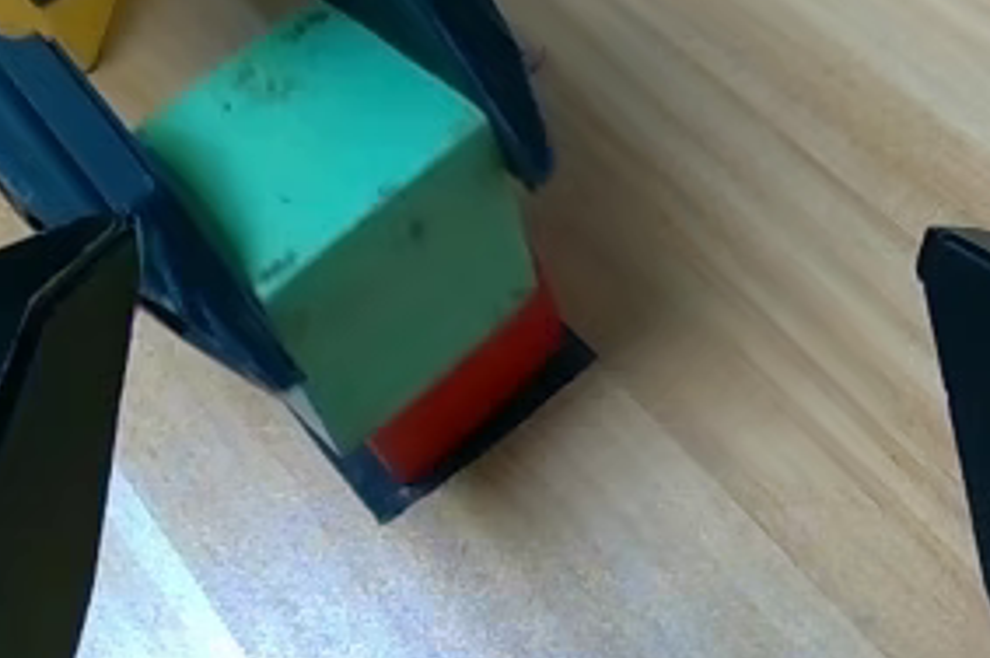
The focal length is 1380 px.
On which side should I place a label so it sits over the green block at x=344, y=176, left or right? left
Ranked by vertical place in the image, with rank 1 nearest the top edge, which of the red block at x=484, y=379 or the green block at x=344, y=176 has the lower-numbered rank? the green block
